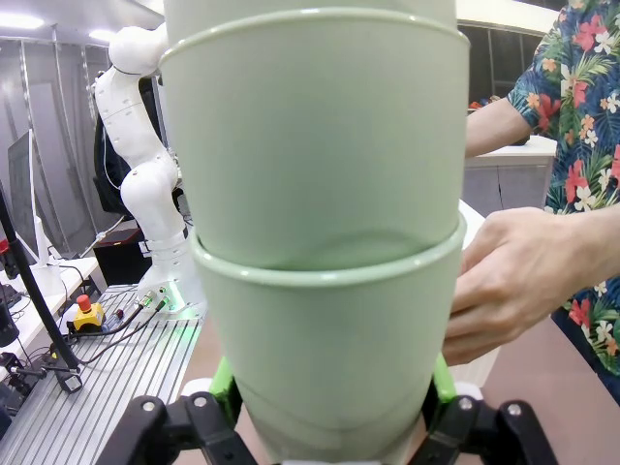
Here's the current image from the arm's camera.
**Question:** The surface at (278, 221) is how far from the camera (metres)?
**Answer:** ~0.062 metres.

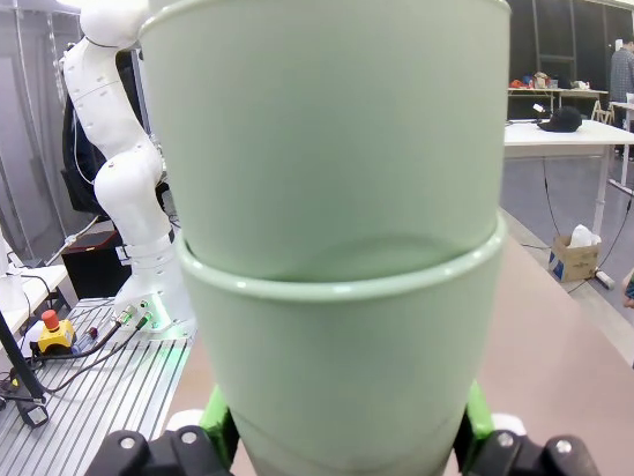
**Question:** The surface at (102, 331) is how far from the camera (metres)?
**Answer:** ~0.888 metres.

